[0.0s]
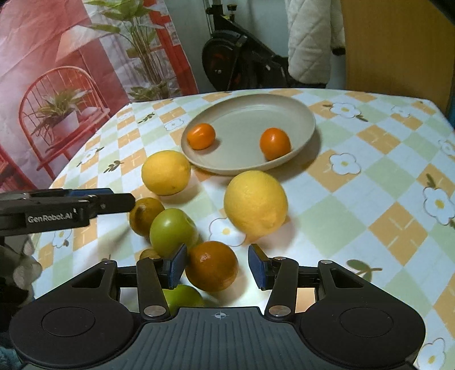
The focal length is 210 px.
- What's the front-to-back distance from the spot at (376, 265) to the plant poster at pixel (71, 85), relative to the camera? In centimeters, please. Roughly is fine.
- Approx. 54 centimetres
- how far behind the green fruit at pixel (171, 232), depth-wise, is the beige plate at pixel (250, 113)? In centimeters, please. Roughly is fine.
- Approx. 15 centimetres
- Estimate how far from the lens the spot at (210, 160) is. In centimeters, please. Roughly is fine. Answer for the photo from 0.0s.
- Approx. 29 centimetres
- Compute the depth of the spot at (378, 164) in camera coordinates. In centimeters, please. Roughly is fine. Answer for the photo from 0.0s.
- Approx. 21 centimetres
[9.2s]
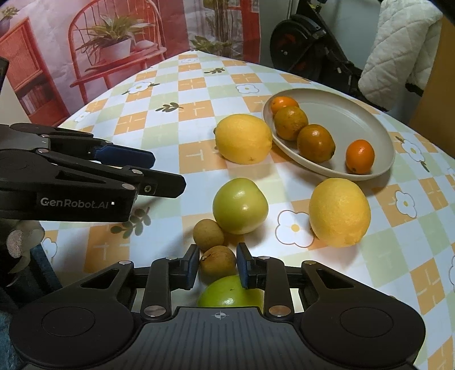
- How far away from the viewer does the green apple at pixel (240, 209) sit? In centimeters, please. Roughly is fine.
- Approx. 16 centimetres
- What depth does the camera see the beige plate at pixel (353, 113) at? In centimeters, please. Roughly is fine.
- Approx. 28 centimetres
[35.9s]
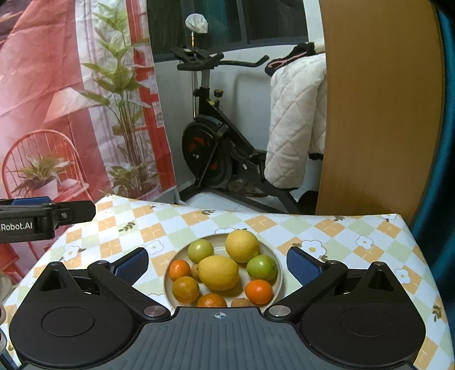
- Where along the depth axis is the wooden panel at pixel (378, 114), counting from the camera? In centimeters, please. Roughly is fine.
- Approx. 36 centimetres
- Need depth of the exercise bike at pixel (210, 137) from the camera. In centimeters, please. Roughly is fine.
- Approx. 123 centimetres
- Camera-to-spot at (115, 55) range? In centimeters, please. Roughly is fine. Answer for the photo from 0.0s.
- Approx. 74 centimetres
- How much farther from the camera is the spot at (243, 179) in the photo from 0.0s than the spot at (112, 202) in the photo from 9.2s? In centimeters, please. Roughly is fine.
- 8 centimetres
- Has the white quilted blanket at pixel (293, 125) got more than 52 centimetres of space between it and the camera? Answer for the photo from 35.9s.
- Yes
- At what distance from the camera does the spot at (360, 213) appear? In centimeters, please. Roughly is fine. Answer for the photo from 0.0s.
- Approx. 18 centimetres
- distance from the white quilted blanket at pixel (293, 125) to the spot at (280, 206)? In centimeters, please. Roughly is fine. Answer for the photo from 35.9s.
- Approx. 71 centimetres
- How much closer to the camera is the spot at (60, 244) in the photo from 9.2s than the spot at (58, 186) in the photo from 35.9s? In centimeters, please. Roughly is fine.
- 59 centimetres
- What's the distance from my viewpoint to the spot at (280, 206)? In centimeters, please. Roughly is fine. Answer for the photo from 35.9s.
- Approx. 129 centimetres
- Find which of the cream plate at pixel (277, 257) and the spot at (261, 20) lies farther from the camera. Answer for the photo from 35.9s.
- The spot at (261, 20)
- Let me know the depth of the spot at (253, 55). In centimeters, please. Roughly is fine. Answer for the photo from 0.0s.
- Approx. 76 centimetres
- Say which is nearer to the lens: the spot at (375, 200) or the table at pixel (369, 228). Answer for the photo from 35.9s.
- The table at pixel (369, 228)
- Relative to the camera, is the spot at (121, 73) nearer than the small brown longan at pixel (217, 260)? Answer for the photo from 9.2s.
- No
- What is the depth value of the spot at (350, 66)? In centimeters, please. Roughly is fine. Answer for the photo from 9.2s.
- Approx. 61 centimetres
